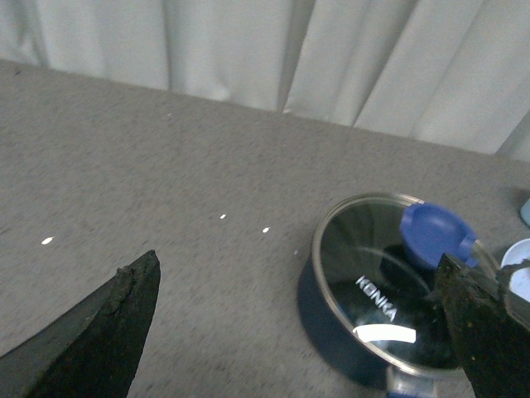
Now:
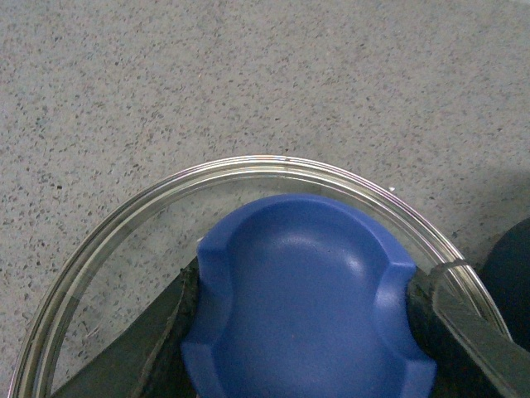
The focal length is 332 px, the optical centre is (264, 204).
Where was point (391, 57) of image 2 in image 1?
[275, 161]
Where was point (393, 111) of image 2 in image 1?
[271, 191]
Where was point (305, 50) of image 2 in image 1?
[227, 159]
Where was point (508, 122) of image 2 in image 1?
[334, 196]
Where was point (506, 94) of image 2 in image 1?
[337, 181]
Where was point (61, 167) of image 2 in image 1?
[95, 221]
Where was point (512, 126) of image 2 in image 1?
[335, 198]
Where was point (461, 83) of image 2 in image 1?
[312, 175]
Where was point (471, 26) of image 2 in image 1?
[326, 142]
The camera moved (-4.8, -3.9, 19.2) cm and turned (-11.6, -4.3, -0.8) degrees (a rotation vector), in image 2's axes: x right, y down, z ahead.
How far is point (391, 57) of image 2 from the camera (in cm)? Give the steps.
Same point in image 1: (275, 161)
Lens distortion: small
Corrected for the turn = (275, 161) rotated by (11.6, 4.3, 0.8) degrees = (302, 90)
Disparity in x = 302 − 391 = -89 px
Pixels from centre = 302 − 264 = 38 px
Depth = (focal length × move right − pixels from centre × move ahead) ÷ disparity = (332 × (-4.8) − 38 × 19.2) ÷ (-89) = (-1593.6 − 729.6) ÷ (-89) = -2323.2 ÷ (-89) = 26.1 cm
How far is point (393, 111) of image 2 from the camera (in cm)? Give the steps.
Same point in image 1: (271, 191)
Lens distortion: small
Corrected for the turn = (271, 191) rotated by (11.6, 4.3, 0.8) degrees = (297, 122)
Disparity in x = 297 − 393 = -96 px
Pixels from centre = 297 − 264 = 33 px
Depth = (focal length × move right − pixels from centre × move ahead) ÷ disparity = (332 × (-4.8) − 33 × 19.2) ÷ (-96) = (-1593.6 − 633.6) ÷ (-96) = -2227.2 ÷ (-96) = 23.2 cm
